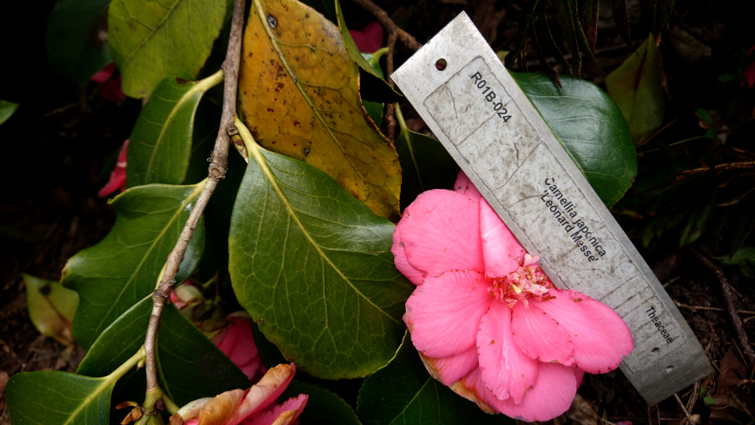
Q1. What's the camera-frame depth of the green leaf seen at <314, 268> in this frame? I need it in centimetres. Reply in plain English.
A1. Around 18.3 cm.

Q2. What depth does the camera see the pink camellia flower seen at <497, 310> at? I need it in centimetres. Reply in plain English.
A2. Depth: 18.0 cm.

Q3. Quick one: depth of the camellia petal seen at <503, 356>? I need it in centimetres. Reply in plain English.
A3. Roughly 17.1 cm from the viewpoint.

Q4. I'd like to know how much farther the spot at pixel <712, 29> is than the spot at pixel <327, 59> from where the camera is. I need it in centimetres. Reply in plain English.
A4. About 5.9 cm.

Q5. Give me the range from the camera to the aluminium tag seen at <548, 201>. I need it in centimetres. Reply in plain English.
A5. 18.3 cm, roughly.

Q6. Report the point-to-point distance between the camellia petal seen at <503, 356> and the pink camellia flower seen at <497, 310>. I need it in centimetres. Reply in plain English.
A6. About 1.6 cm.

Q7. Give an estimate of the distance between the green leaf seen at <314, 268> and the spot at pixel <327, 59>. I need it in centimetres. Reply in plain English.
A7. ~7.1 cm

